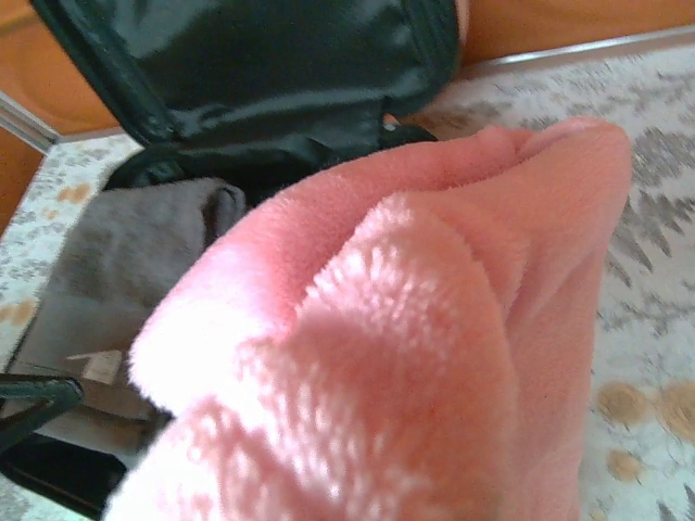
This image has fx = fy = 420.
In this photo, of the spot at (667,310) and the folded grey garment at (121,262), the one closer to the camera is the spot at (667,310).
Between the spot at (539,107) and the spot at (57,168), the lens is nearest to the spot at (539,107).
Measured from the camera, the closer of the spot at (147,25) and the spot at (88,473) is the spot at (88,473).
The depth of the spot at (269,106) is 39 cm.
